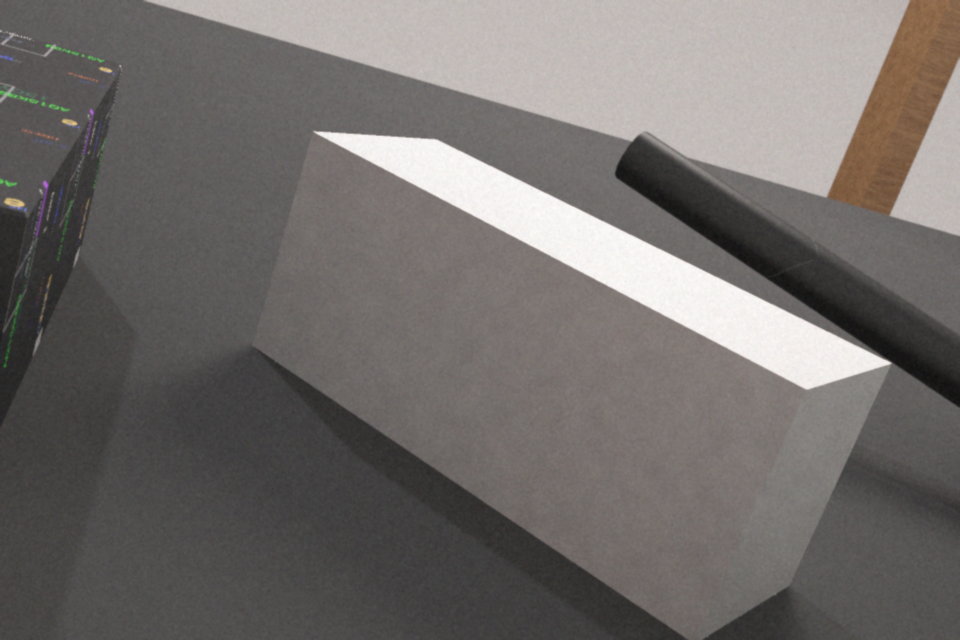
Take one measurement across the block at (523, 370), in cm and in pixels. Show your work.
True span ≈ 16.9 cm
Endpoints: (279, 250), (820, 516)
Apparent span = √((820 − 279)² + (516 − 250)²) = 603 px
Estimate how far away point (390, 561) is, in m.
0.288
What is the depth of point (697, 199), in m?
0.481
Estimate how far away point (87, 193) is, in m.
0.369
